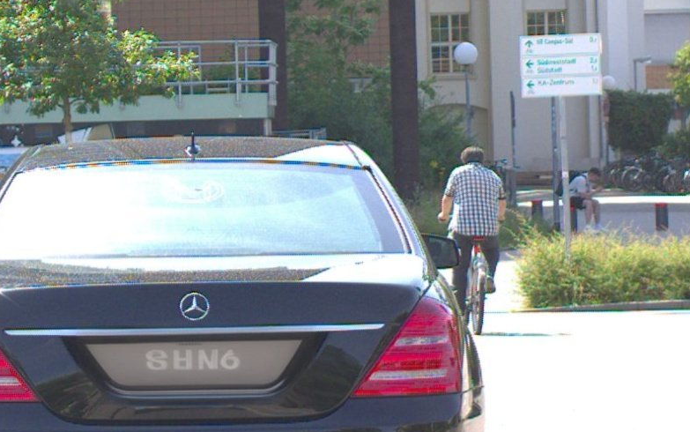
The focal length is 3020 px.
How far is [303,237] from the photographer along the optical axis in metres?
8.90

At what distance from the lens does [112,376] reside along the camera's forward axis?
869 centimetres

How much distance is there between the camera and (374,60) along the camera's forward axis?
64.6m

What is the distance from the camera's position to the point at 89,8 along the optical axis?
3842 centimetres

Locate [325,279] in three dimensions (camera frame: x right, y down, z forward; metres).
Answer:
(-0.06, 0.19, 8.90)

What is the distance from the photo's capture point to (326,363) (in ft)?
28.5

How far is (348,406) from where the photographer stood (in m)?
8.70

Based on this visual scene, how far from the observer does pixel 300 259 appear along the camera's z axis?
30.0ft

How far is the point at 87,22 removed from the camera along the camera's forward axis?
126 ft

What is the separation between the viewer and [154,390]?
344 inches
